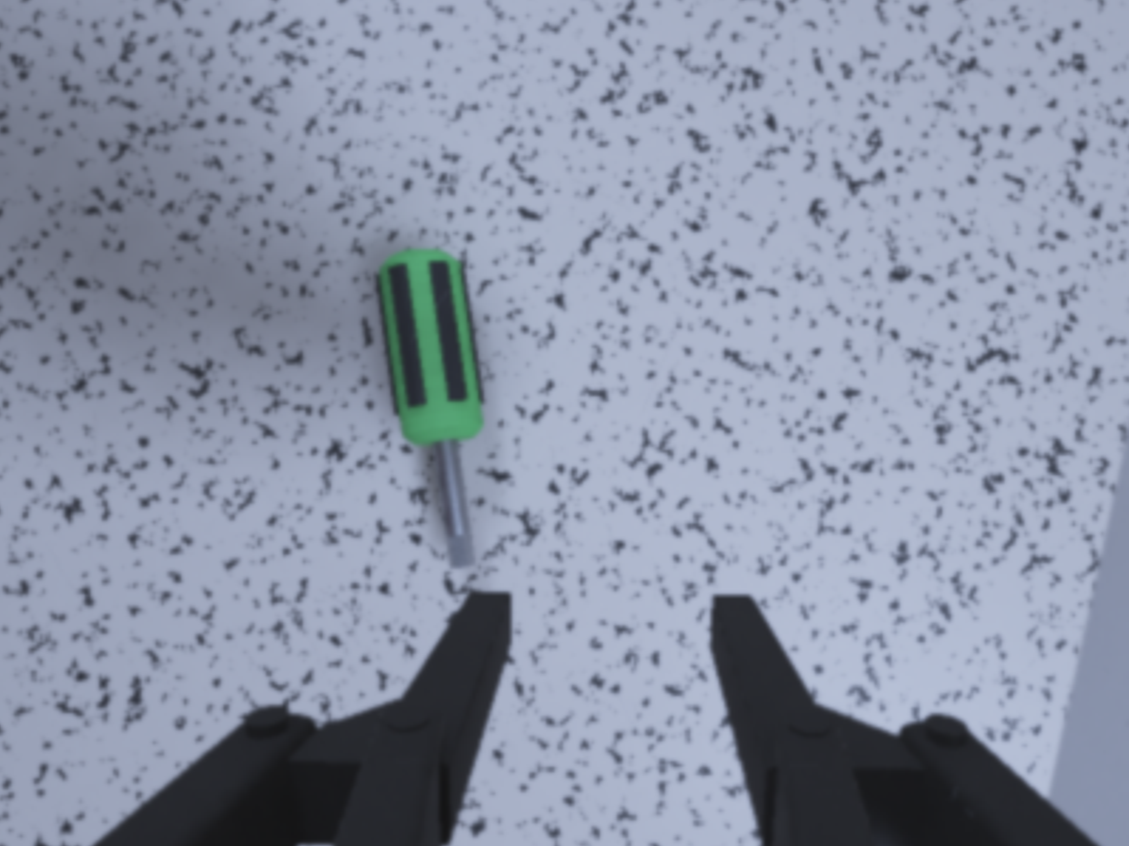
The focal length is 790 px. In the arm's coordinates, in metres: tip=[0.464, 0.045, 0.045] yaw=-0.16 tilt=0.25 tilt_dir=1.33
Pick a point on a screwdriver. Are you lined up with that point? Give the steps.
Screwdriver: at (434, 372)
Where the gripper would land: (604, 559)
Gap right in the image ≈ -0.050 m
Gap up in the image ≈ 0.055 m
Image right, in the arm's axes = (cos(yaw), sin(yaw)) = (cos(-0.16), sin(-0.16)) = (0.987, -0.159)
Image up, in the arm's axes = (-sin(yaw), cos(yaw)) = (0.159, 0.987)
Move = gap right × image right + gap up × image up = -0.050 × (0.987, -0.159) + 0.055 × (0.159, 0.987) = (-0.041, 0.062) m
Goal = tip + move = (0.464, 0.045) + (-0.041, 0.062) = (0.423, 0.107) m
Distance to move = √((-0.041)² + 0.062²) = 0.074 m
Lined up (within 0.02 m)? 0.074 ≥ 0.02, so no
